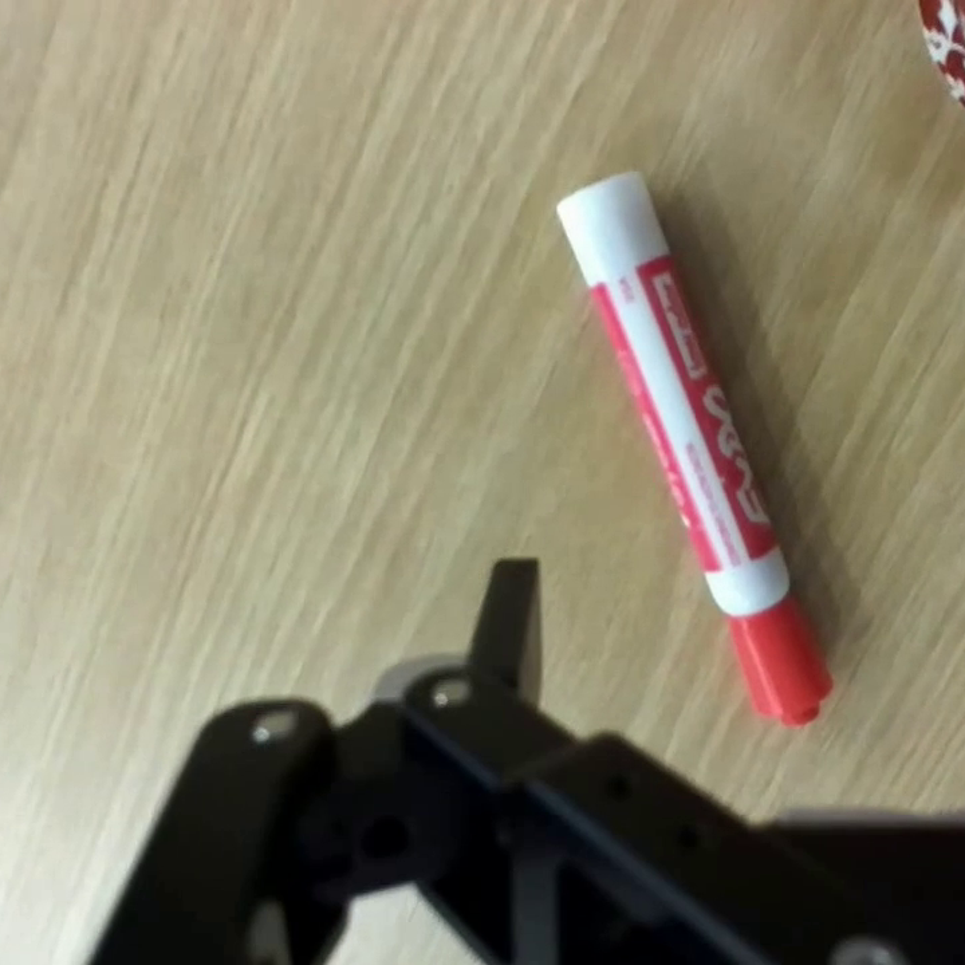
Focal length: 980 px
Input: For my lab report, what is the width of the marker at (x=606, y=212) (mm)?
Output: 17mm
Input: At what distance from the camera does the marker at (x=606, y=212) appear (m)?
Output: 0.194m
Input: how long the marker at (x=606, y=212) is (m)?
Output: 0.120m
